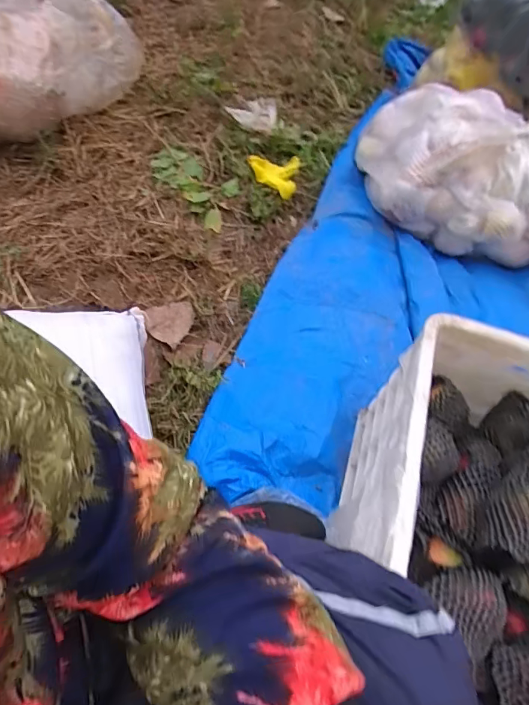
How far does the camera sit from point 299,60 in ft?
4.58

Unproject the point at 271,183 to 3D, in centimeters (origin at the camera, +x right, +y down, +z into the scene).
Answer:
(1.4, -41.2, 110.9)

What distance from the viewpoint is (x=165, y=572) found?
0.24 m

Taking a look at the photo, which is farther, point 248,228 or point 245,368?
point 248,228

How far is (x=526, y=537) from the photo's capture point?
491mm

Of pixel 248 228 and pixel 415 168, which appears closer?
pixel 415 168

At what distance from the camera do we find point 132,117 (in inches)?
44.88

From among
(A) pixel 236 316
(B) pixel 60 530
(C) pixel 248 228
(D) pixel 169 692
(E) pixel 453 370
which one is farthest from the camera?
(C) pixel 248 228

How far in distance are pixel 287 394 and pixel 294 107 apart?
972 mm

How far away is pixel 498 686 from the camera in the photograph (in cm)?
45.5

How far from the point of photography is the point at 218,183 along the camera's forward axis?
107.6 centimetres

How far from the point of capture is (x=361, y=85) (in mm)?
1403

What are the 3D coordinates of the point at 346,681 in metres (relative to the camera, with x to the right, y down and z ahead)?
(0.040, 0.162, 0.223)

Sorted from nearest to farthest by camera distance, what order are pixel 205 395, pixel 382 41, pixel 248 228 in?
1. pixel 205 395
2. pixel 248 228
3. pixel 382 41

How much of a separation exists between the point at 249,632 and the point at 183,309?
2.322 feet

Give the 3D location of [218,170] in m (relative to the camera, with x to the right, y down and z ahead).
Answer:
(-0.115, -0.446, 1.109)

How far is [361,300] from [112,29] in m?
0.88

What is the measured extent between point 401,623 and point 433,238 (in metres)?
0.89

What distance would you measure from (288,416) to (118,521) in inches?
22.76

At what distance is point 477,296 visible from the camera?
0.98 meters

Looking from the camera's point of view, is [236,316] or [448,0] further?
[448,0]

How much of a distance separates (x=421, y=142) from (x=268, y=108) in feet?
1.47

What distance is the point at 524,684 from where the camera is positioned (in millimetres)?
450
